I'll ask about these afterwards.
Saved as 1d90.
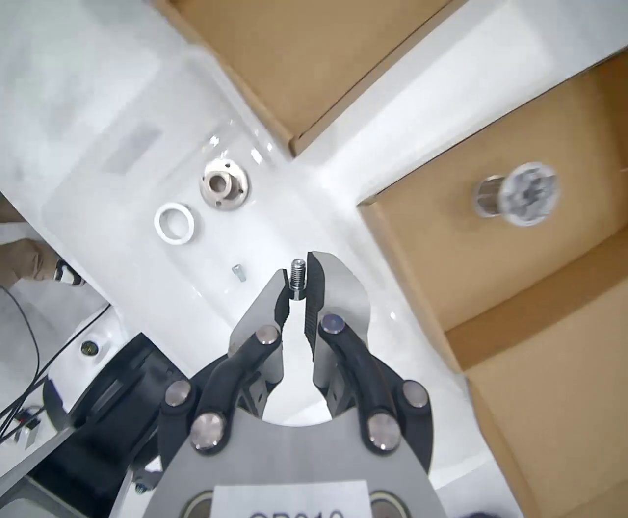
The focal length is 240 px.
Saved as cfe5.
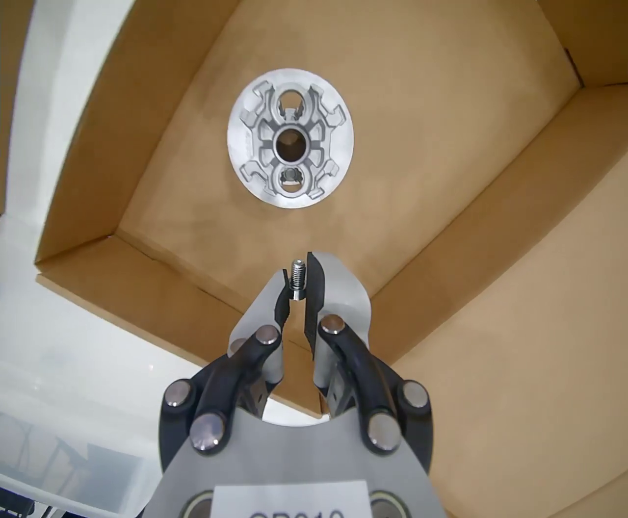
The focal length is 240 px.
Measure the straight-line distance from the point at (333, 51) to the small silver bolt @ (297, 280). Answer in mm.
Approx. 139 mm
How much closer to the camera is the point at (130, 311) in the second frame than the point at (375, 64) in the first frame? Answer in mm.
97 mm
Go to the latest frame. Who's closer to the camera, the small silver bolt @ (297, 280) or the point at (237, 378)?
The point at (237, 378)
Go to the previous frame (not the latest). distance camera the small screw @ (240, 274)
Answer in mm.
Approx. 299 mm
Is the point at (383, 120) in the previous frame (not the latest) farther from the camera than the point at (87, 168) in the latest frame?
Yep
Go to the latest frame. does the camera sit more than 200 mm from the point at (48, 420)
Yep
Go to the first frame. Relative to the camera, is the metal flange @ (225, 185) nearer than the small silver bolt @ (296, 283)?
Nope
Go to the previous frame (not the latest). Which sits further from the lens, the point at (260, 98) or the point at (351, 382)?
The point at (260, 98)
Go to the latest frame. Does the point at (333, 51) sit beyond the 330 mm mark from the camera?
Nope
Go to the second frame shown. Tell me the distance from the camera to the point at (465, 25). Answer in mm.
Approx. 131 mm
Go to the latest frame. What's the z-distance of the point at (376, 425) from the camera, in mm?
Approx. 56 mm
